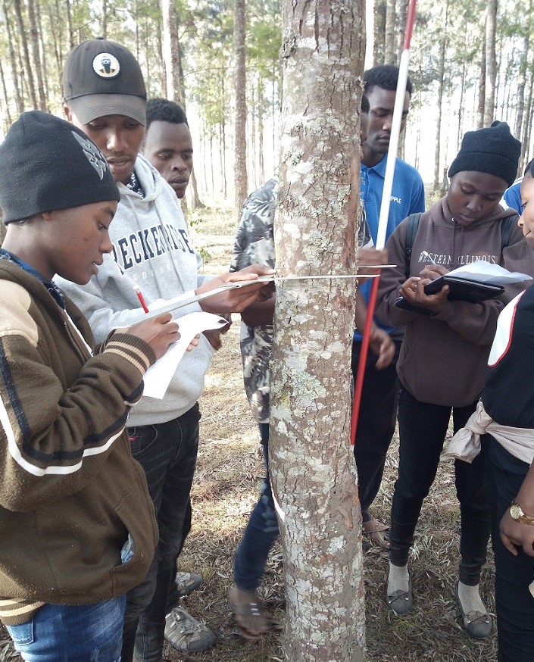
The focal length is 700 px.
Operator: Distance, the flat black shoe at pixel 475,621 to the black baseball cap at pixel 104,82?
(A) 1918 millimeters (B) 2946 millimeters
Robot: (A)
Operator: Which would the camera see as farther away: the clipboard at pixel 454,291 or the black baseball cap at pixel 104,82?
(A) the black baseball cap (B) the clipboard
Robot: (B)
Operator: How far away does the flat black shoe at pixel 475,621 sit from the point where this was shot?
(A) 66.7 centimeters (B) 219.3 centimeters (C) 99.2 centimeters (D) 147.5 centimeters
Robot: (B)
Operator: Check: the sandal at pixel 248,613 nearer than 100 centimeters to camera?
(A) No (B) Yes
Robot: (A)
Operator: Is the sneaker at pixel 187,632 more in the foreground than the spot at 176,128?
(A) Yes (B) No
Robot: (A)
